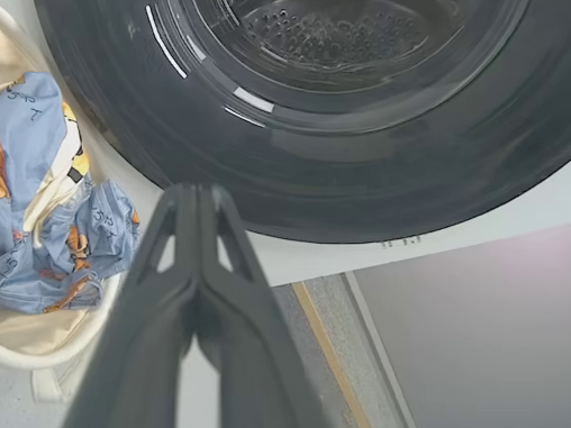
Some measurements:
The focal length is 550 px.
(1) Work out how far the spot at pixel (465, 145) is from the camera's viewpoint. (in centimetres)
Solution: 48.6
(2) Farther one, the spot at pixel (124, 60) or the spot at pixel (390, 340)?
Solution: spot at pixel (390, 340)
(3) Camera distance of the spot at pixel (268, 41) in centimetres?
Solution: 49.9
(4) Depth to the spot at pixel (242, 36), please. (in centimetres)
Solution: 49.7
